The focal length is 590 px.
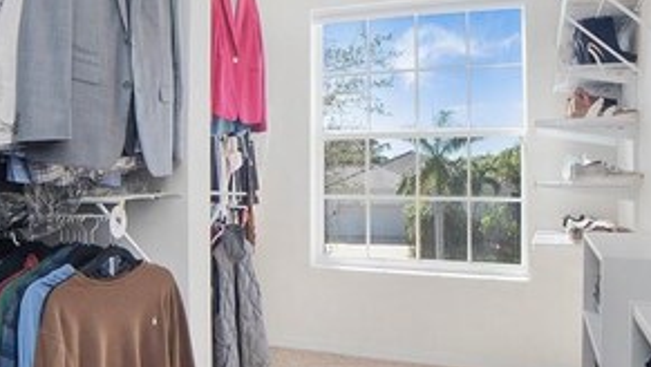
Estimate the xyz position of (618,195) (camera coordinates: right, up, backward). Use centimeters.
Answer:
(139, -5, -286)

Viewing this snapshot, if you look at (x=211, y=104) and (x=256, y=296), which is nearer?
(x=211, y=104)

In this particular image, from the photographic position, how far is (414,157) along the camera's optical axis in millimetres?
3671

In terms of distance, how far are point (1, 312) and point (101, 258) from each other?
0.30 m

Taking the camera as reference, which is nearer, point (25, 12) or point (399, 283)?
point (25, 12)

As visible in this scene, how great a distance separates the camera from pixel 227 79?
7.76ft

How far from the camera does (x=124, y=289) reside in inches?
66.6

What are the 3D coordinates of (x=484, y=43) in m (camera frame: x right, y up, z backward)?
(0.94, 0.84, -3.49)

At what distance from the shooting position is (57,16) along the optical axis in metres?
1.45

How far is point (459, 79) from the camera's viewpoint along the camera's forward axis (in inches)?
140

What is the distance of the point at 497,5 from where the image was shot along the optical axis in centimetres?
342

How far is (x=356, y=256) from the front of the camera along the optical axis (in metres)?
3.81

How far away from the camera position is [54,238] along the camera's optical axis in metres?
2.13

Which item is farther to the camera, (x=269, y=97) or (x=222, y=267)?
(x=269, y=97)

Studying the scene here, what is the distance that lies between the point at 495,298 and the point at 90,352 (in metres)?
2.43

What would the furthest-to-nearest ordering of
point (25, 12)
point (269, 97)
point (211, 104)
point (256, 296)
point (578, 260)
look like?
point (269, 97) > point (578, 260) > point (256, 296) > point (211, 104) > point (25, 12)

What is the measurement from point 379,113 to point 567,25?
1.26 m

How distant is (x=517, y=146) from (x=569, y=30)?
0.78 metres

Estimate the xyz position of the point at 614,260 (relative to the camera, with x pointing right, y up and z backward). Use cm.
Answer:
(75, -20, -159)

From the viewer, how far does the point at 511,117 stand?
11.4ft

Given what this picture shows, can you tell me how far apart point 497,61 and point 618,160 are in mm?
872

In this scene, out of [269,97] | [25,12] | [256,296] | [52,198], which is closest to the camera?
[25,12]

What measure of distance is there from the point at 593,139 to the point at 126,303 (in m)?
2.28
